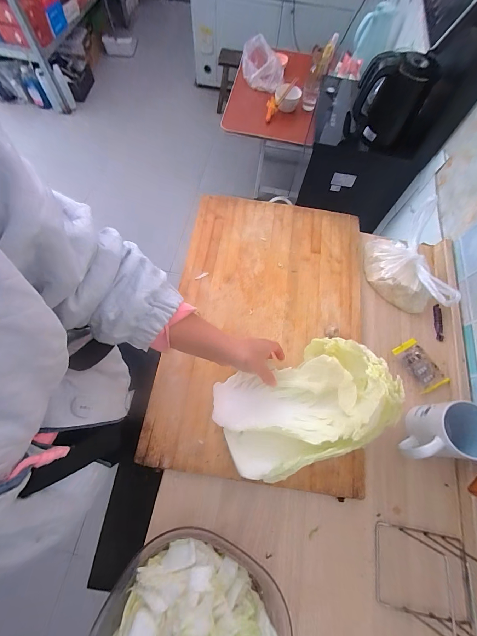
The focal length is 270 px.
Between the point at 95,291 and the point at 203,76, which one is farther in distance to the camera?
the point at 203,76

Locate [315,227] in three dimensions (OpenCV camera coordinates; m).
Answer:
(0.170, -0.200, 0.607)

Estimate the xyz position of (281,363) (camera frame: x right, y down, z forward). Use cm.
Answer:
(7.7, 8.2, 49.4)

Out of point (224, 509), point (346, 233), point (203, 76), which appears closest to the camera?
point (224, 509)

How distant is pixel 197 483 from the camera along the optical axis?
44.2cm

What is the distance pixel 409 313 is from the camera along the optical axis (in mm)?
565

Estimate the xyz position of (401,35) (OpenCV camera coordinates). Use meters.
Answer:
(0.771, -1.334, 1.297)

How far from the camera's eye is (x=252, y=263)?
1.876 ft

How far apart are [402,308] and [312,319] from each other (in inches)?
7.95

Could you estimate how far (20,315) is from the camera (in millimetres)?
162

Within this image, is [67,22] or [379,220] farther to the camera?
[67,22]

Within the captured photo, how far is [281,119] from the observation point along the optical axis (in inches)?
46.11

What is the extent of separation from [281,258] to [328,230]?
13.4 centimetres

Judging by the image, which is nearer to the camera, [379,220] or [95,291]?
[95,291]

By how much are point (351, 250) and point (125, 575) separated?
26.05 inches

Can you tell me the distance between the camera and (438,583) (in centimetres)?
39.8

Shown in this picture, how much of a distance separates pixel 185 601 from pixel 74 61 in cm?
265.8

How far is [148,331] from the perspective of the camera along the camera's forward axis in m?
0.31

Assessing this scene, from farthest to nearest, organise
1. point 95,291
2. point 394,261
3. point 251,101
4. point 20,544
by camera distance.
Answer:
point 251,101 > point 394,261 > point 20,544 > point 95,291

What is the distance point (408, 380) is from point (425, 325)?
0.13m

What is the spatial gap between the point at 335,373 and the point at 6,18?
7.621 feet

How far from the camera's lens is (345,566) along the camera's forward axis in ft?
1.34

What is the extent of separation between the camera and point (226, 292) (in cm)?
54.4
